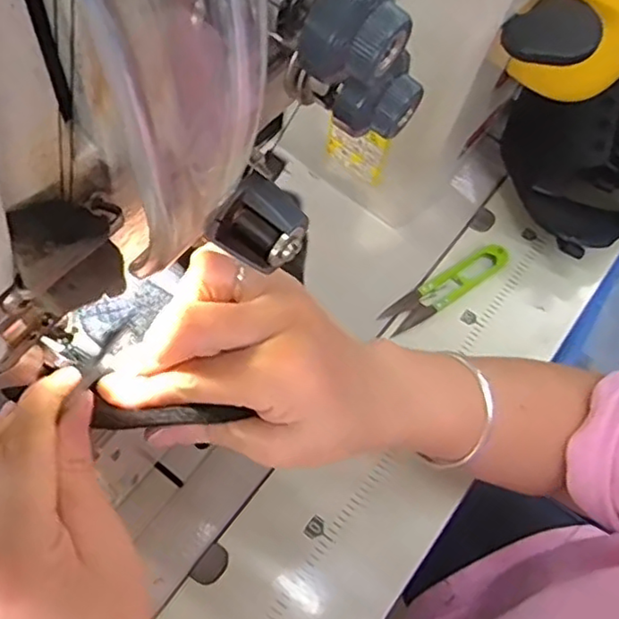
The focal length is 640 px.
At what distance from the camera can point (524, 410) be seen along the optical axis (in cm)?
34.8

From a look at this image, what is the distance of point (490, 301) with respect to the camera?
0.51 m

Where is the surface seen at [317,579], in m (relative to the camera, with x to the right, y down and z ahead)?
(0.005, 0.173, 0.413)

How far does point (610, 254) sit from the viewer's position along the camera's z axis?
519 millimetres

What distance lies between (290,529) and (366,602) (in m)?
0.07

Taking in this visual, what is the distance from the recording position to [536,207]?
531 mm

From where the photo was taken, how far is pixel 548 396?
363mm

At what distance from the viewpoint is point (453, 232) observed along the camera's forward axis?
55.6cm

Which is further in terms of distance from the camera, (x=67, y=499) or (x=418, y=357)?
(x=418, y=357)

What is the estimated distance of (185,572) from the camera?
409 millimetres

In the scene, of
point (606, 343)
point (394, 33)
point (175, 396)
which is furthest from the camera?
point (606, 343)

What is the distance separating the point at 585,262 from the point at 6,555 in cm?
47.0

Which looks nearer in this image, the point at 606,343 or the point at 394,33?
the point at 394,33

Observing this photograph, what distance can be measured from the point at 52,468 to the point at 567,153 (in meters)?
0.43

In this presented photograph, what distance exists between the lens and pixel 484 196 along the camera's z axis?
22.24 inches

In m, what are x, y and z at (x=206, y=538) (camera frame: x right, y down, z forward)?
(-0.068, 0.150, 0.420)

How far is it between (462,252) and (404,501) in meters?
0.21

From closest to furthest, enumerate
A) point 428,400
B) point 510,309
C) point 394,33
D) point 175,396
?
point 394,33
point 175,396
point 428,400
point 510,309

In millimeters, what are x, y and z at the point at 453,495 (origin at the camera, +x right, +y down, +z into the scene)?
(93, 120, 415)

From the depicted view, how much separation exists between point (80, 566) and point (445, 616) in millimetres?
455

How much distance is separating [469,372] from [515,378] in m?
0.04

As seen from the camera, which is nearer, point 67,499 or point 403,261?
point 67,499

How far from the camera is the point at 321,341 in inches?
10.11
